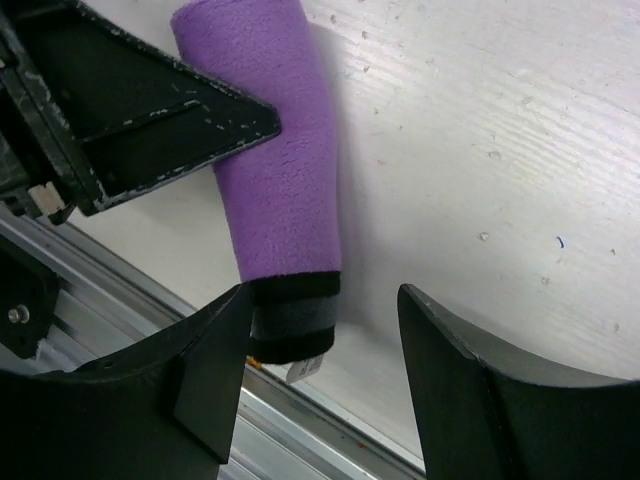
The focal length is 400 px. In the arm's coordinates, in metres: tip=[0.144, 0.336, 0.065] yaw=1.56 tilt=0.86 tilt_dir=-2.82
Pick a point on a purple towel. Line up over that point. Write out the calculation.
Purple towel: pixel (254, 44)
Where the gripper would land: (342, 284)
Gap right in the image ≈ -0.031 m
Gap up in the image ≈ 0.098 m
Image right, in the arm's axes = (cos(yaw), sin(yaw)) = (cos(1.56), sin(1.56)) = (0.011, 1.000)
Image up, in the arm's axes = (-sin(yaw), cos(yaw)) = (-1.000, 0.011)
Move = gap right × image right + gap up × image up = -0.031 × (0.011, 1.000) + 0.098 × (-1.000, 0.011) = (-0.098, -0.030) m
New position = tip + move = (0.144, 0.336) + (-0.098, -0.030) = (0.046, 0.306) m
Length of the move = √((-0.098)² + (-0.030)²) = 0.102 m
Lined up before moving (within 0.02 m)? 0.102 ≥ 0.02, so no
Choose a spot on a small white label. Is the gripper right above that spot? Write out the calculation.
Small white label: pixel (303, 369)
Where the gripper would land: (342, 284)
Gap right in the image ≈ -0.019 m
Gap up in the image ≈ -0.040 m
Image right, in the arm's axes = (cos(yaw), sin(yaw)) = (cos(1.56), sin(1.56)) = (0.011, 1.000)
Image up, in the arm's axes = (-sin(yaw), cos(yaw)) = (-1.000, 0.011)
Move = gap right × image right + gap up × image up = -0.019 × (0.011, 1.000) + (-0.040) × (-1.000, 0.011) = (0.040, -0.019) m
New position = tip + move = (0.144, 0.336) + (0.040, -0.019) = (0.184, 0.317) m
Length of the move = √(0.040² + (-0.019)²) = 0.044 m
Lined up (within 0.02 m)? 0.044 ≥ 0.02, so no
